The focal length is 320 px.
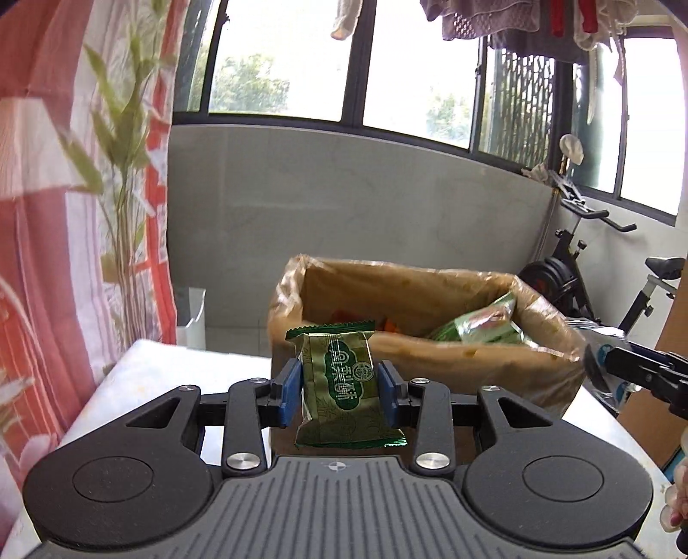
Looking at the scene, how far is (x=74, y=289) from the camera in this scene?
37.8 cm

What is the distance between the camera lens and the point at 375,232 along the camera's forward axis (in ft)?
5.21

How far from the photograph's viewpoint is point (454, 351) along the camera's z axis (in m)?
0.22

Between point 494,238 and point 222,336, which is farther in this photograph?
point 494,238

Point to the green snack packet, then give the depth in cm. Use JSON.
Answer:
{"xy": [340, 379], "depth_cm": 14.2}

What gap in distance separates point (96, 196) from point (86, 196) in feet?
0.10

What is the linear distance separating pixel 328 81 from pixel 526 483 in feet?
5.65

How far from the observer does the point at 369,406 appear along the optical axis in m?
0.14

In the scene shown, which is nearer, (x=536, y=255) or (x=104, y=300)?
(x=104, y=300)

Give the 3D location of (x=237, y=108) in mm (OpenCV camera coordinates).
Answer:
(-486, -889, 1334)

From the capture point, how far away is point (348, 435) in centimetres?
13.1

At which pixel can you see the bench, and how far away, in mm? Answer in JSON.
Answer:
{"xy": [181, 366], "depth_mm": 503}

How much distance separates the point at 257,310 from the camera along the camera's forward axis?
1624 millimetres

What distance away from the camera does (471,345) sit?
22.5 centimetres

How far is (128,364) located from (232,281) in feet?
3.55

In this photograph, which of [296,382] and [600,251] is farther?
[600,251]

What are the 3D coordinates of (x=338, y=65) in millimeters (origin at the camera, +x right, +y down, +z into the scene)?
(6, -1147, 1343)

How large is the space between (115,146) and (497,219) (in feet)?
6.11

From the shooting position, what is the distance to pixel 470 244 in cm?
173.5
